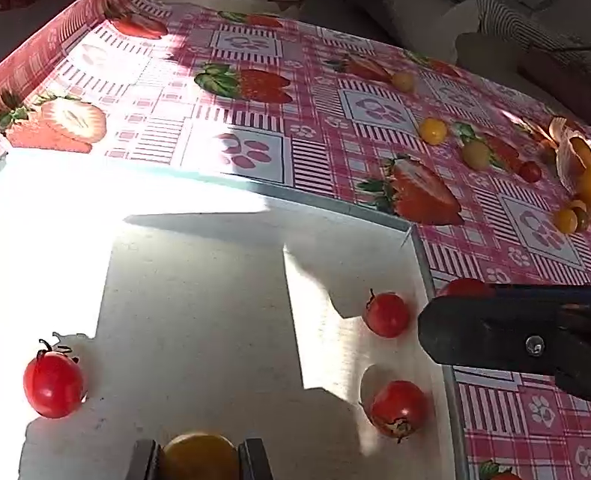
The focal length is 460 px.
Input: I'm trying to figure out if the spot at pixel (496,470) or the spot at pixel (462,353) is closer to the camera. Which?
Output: the spot at pixel (462,353)
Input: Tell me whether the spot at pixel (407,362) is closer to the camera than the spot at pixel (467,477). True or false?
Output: false
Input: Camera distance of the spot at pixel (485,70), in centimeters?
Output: ~127.6 cm
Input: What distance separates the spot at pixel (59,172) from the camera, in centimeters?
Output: ~19.8 cm
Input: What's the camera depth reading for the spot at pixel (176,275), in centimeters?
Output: ~20.2 cm
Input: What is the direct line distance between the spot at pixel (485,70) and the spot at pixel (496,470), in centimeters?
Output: ~136.2 cm
